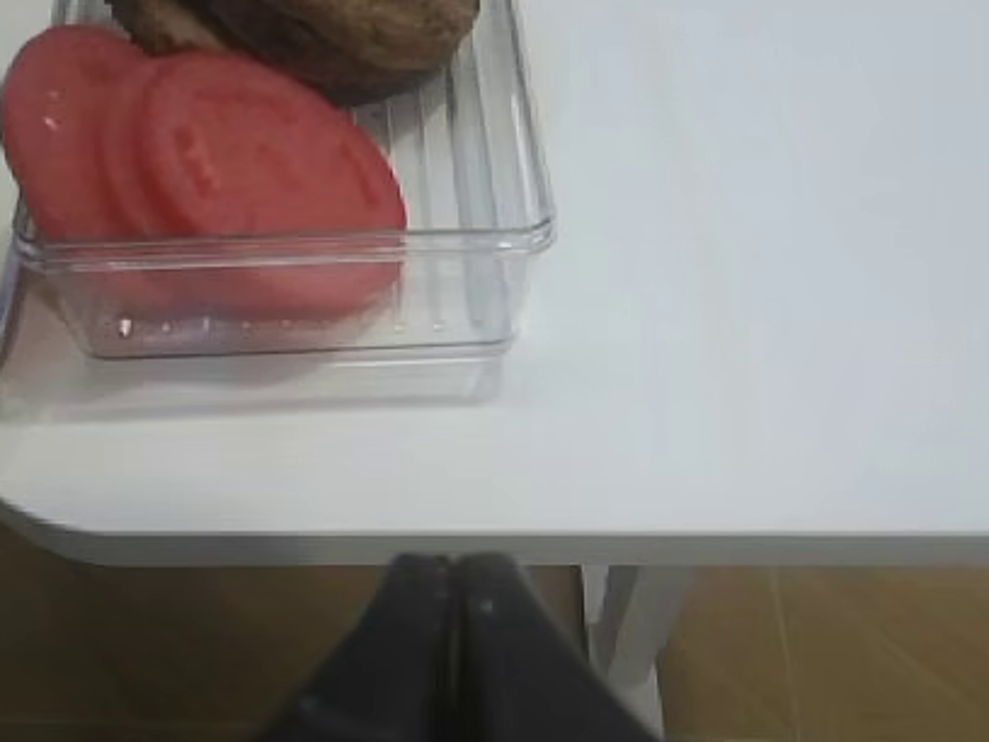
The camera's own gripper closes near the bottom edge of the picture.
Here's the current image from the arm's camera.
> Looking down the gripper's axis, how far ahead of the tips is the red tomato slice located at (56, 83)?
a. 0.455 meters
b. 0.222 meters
b. 0.222 meters
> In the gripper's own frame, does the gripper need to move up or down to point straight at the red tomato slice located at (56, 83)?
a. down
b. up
b. up
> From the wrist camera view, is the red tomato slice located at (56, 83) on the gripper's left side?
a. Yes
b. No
a. Yes
